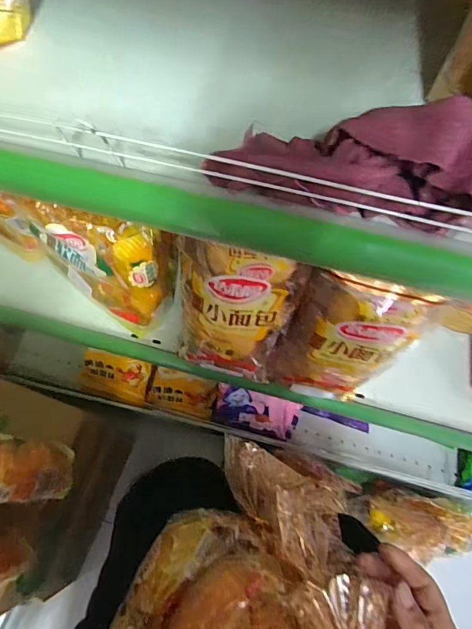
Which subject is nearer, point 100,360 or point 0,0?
point 0,0

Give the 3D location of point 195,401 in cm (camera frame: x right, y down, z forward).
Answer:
(-7.7, 16.2, 76.9)

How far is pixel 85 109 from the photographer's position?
0.33 meters

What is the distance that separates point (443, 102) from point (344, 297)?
0.480 ft

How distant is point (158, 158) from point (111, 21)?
0.17 meters

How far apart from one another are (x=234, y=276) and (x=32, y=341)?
0.61m

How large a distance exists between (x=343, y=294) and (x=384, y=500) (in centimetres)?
50.3

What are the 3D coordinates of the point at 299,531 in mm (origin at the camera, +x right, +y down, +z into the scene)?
(56, 197, 381)

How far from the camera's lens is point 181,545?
0.37 meters

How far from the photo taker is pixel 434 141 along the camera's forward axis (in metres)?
0.23

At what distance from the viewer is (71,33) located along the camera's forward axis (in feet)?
1.16

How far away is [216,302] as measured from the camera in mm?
366

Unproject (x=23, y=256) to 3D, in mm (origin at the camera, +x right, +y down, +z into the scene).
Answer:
(-306, -83, 585)

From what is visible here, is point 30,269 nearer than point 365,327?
No

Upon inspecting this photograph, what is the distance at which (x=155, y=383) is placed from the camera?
749mm

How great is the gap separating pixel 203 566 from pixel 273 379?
0.643 feet

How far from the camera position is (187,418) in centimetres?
73.9

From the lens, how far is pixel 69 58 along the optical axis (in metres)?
0.35

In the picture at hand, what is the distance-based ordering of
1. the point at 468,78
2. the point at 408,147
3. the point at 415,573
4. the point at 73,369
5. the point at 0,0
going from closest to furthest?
the point at 408,147, the point at 468,78, the point at 0,0, the point at 415,573, the point at 73,369

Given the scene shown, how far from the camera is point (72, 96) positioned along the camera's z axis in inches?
13.00

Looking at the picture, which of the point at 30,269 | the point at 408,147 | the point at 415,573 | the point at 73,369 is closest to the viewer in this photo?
the point at 408,147

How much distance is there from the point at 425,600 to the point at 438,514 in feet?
1.15

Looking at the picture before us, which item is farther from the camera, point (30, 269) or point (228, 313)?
point (30, 269)
